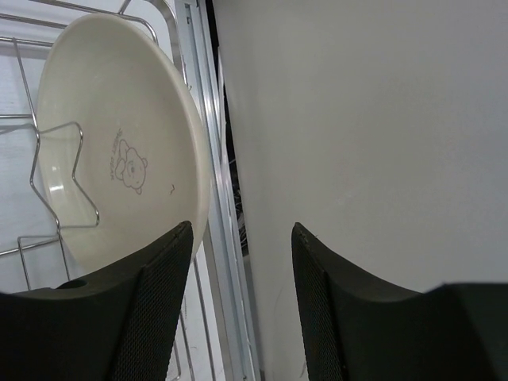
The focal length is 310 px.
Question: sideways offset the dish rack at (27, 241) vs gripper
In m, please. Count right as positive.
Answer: -0.198

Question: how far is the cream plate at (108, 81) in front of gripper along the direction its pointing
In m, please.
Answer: 0.118

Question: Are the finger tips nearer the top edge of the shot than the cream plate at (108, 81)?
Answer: no

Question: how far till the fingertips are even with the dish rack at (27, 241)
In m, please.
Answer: 0.059

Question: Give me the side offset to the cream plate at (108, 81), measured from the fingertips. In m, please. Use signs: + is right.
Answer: -0.098

